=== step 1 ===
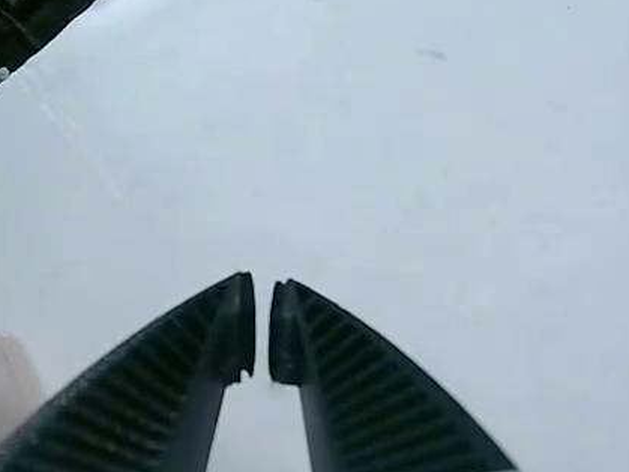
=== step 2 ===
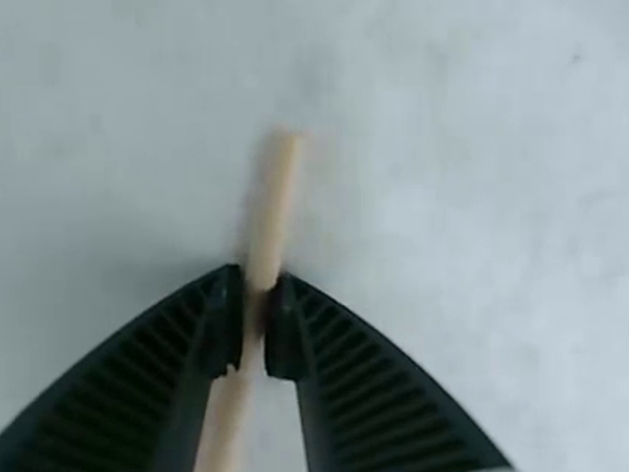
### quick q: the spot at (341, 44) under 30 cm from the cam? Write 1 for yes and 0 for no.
1

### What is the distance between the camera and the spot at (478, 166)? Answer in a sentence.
The range from the camera to the spot at (478, 166) is 13.3 cm.

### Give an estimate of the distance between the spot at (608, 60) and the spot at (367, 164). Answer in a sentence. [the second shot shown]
The real-world distance between the spot at (608, 60) and the spot at (367, 164) is approximately 4.8 cm.

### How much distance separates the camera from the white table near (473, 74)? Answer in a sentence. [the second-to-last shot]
The white table near (473, 74) sits 26.8 cm from the camera.

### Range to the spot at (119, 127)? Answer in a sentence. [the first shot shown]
The spot at (119, 127) has a depth from the camera of 33.8 cm.

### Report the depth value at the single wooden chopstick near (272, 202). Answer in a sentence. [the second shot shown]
The range from the camera to the single wooden chopstick near (272, 202) is 13.7 cm.

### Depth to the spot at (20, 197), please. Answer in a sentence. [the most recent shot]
Along the camera's viewing axis, the spot at (20, 197) is 13.7 cm out.

